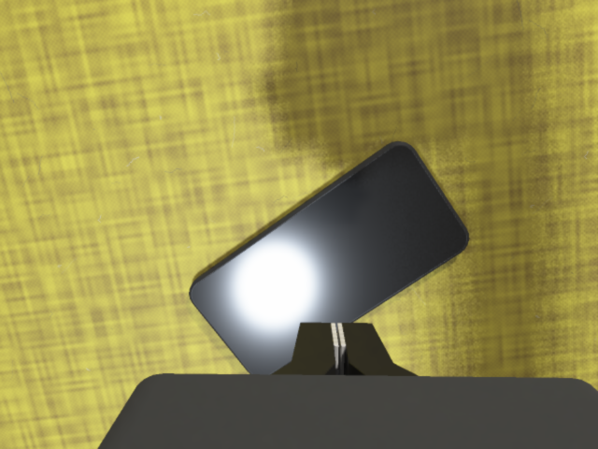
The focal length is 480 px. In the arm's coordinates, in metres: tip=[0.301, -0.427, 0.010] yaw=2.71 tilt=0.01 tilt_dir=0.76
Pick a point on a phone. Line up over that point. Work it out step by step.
Phone: pixel (331, 258)
Going straight down, the gripper lands at: (322, 249)
Error right in the image ~ 0.005 m
Error up in the image ~ -0.006 m
Image right, in the arm's axes = (cos(yaw), sin(yaw)) = (cos(2.71), sin(2.71)) = (-0.908, 0.418)
Image up, in the arm's axes = (-sin(yaw), cos(yaw)) = (-0.418, -0.908)
Move = error right * image right + error up * image up = 0.005 * (-0.908, 0.418) + (-0.006) * (-0.418, -0.908) = (-0.002, 0.008) m
Target = tip + move = (0.301, -0.427) + (-0.002, 0.008) = (0.299, -0.419) m
Distance to move = sqrt((-0.002)**2 + 0.008**2) = 0.008 m
Lined up already (within 0.02 m)? 0.008 < 0.02, so yes
